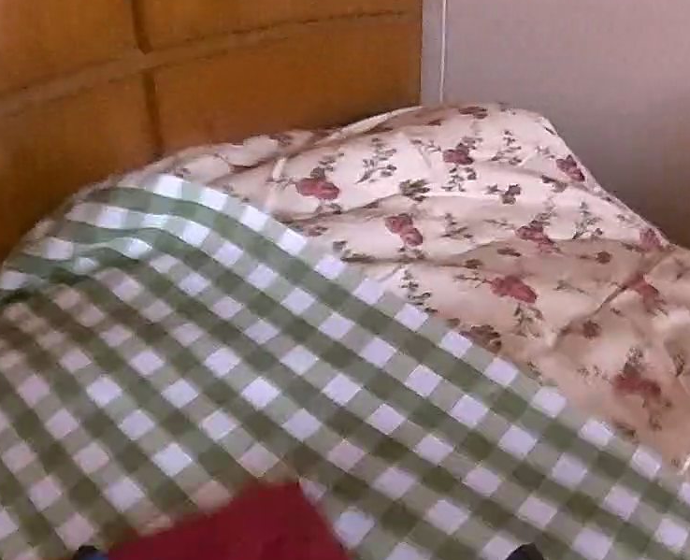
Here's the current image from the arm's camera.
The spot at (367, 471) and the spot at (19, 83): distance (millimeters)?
Best guess: 401 millimeters.
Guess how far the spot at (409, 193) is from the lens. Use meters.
It's about 0.478 meters away.
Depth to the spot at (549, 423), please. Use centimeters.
It's 28.3 centimeters away.
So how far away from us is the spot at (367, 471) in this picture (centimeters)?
Close to 26.4 centimeters.
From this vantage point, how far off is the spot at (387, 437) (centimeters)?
Roughly 28.2 centimeters from the viewpoint.
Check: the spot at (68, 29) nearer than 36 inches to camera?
Yes.
